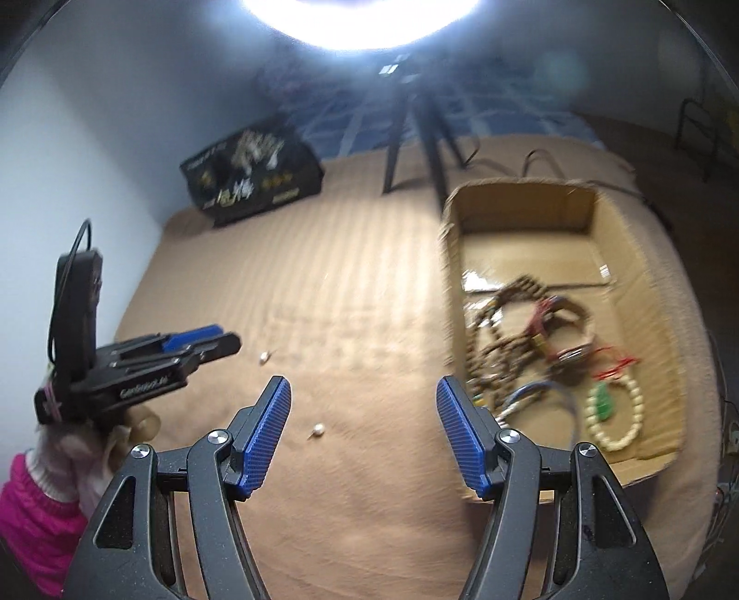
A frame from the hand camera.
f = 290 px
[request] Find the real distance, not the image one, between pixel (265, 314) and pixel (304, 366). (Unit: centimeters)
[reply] around 10 cm
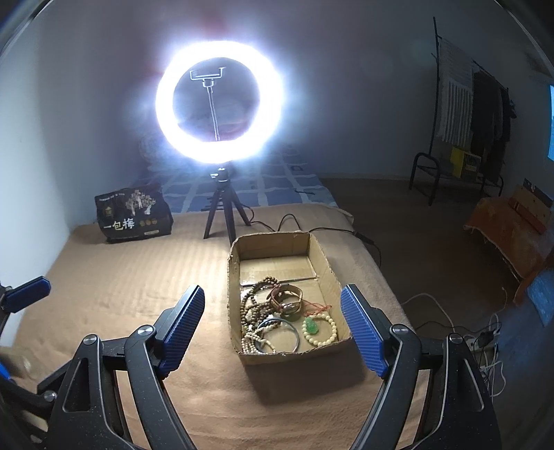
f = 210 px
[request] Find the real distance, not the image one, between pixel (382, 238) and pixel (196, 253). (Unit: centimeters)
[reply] around 101 cm
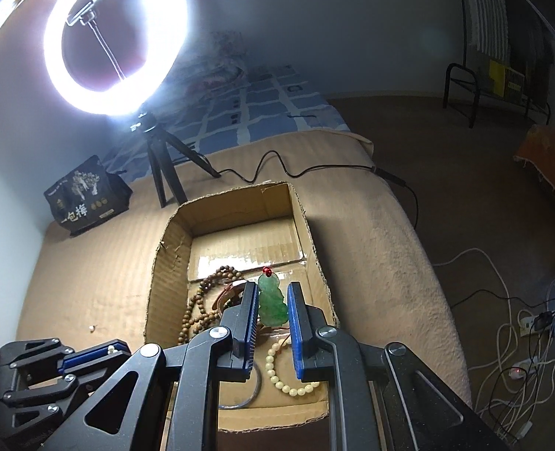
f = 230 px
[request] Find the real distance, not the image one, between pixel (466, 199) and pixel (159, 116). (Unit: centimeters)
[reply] around 143 cm
